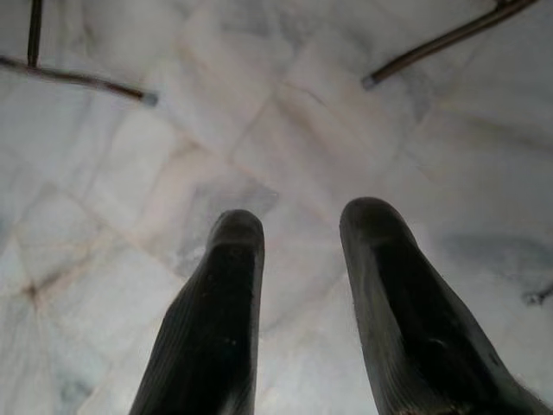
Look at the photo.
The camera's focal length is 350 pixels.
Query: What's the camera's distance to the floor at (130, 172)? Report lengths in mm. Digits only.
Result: 766
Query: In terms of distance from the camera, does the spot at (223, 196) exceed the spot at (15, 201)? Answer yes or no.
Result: no
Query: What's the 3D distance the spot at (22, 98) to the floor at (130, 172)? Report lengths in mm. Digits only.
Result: 364
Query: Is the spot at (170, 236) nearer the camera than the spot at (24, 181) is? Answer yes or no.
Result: yes
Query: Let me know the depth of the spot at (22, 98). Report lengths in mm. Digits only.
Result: 852
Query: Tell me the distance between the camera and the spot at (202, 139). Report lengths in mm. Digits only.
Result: 730
